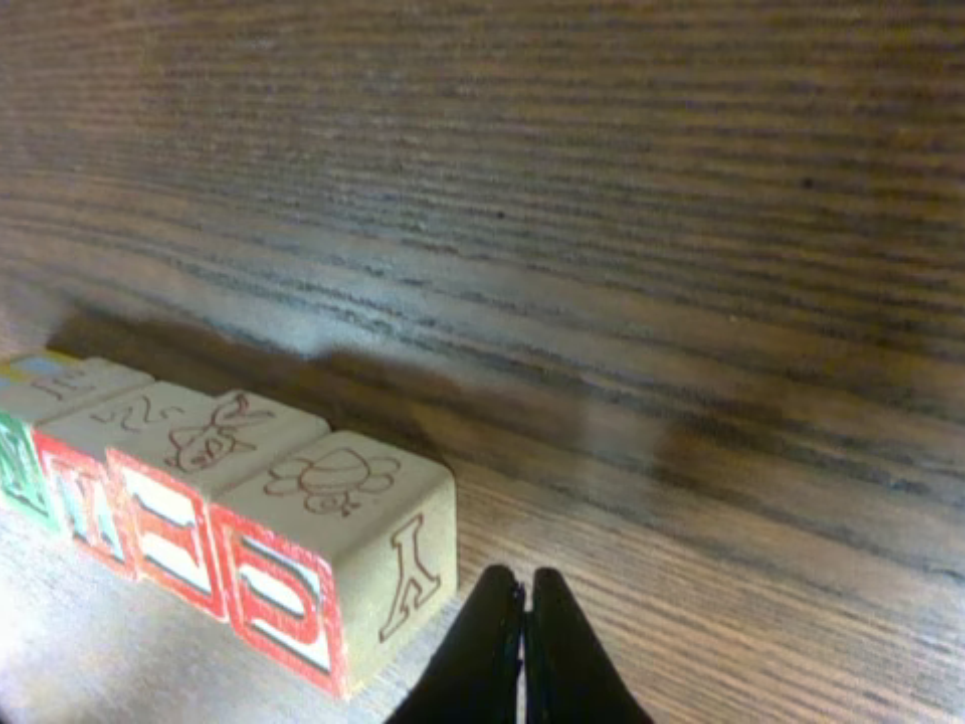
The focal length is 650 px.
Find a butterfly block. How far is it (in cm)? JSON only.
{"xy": [334, 529], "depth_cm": 10.3}
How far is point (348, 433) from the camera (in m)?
0.131
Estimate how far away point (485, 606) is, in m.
0.078
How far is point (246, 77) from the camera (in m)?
0.118
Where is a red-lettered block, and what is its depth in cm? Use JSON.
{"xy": [71, 441], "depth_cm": 13.0}
